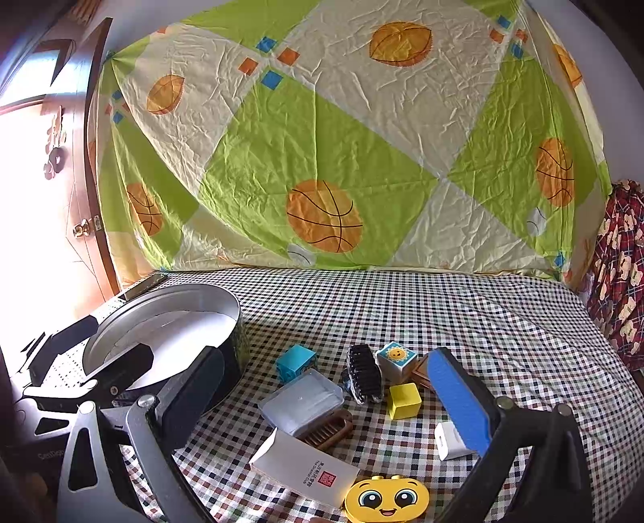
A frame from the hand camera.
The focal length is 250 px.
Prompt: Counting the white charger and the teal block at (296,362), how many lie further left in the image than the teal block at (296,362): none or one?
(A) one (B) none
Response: B

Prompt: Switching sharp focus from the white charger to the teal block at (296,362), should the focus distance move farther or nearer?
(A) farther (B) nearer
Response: A

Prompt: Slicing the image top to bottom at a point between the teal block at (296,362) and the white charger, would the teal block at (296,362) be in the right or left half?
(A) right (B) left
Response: B

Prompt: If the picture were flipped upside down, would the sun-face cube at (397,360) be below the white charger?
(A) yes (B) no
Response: A

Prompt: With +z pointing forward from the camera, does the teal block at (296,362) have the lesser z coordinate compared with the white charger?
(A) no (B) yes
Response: A

